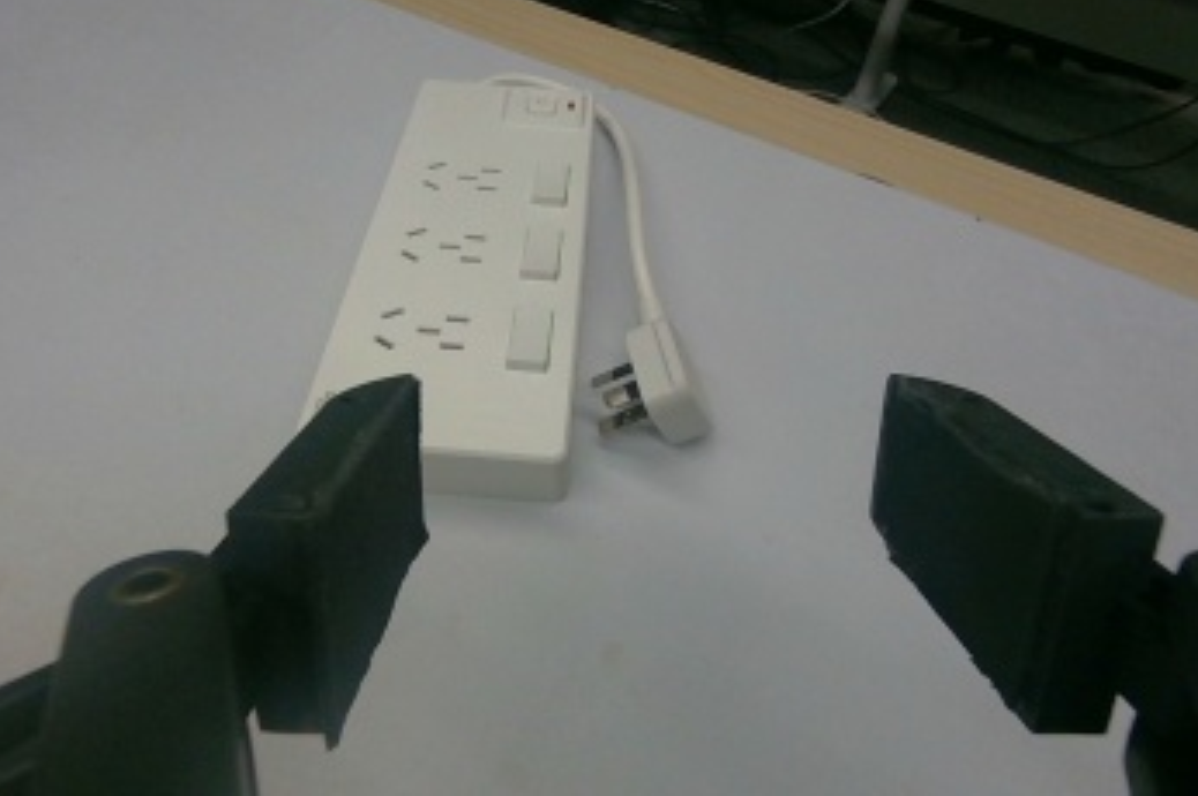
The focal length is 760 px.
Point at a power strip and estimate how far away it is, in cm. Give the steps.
Pixel: (462, 302)
Edge pixels: (350, 279), (578, 297)
Apparent size = √((578 − 350)² + (297 − 279)²) = 229 px
Real size ≈ 8.5 cm
Depth = focal length × real size / apparent size = 760 × 8.5 / 229 = 28.2 cm
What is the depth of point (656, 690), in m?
0.214
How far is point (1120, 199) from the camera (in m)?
1.518
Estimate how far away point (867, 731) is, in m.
0.210
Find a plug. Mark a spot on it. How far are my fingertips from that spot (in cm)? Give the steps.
Where the fingertips would meet: at (640, 423), depth ≈ 11.2 cm
Plug: at (649, 389), depth ≈ 24.5 cm
Ahead = object depth − fingertip depth = 24.5 − 11.2 = 13.3 cm
Right of the fingertips ≈ 1.4 cm
Down from the fingertips ≈ -0.3 cm
Straight-line distance = √(ahead² + right² + down²) = √(13.3² + 1.4² + (-0.3)²) = 13.4 cm
